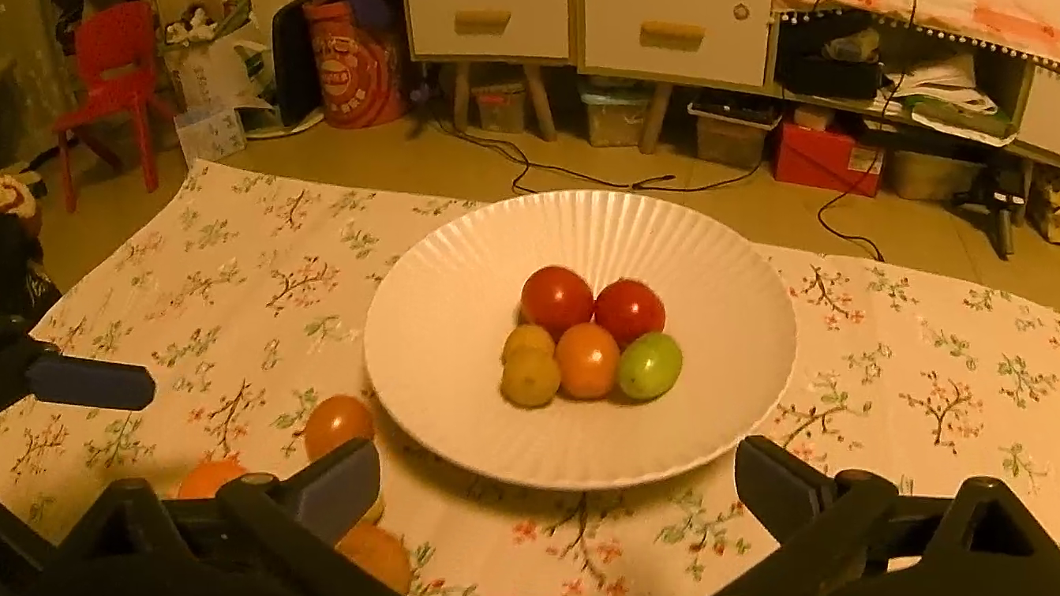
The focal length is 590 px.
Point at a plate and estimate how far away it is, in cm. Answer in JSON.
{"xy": [445, 307], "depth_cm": 30.7}
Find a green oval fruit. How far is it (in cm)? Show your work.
Position in the image: (651, 364)
Opposite edges: (619, 386), (679, 347)
Apparent span = √((679 - 619)² + (386 - 347)²) = 72 px
Physical span ≈ 3.2 cm
Distance from the camera = focal length × physical span / apparent span = 590 × 3.2 / 72 = 26.2 cm
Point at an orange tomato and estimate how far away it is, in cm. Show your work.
Position in the image: (586, 354)
Opposite edges: (587, 323), (587, 399)
Apparent span = 399 - 323 = 76 px
Physical span ≈ 3.5 cm
Distance from the camera = focal length × physical span / apparent span = 590 × 3.5 / 76 = 27.2 cm
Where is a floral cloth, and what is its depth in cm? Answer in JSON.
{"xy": [932, 382], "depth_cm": 27.4}
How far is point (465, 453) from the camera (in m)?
0.219
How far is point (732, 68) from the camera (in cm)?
101.2
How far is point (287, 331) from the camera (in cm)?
32.6
